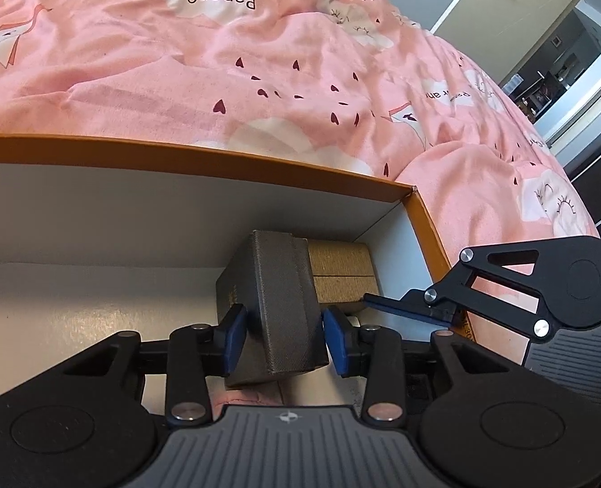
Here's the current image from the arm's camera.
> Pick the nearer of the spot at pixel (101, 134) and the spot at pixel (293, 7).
The spot at pixel (101, 134)
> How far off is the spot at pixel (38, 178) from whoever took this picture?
10.5 cm
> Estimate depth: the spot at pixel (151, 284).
19.7 cm
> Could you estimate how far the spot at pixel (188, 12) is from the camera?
35.9 cm
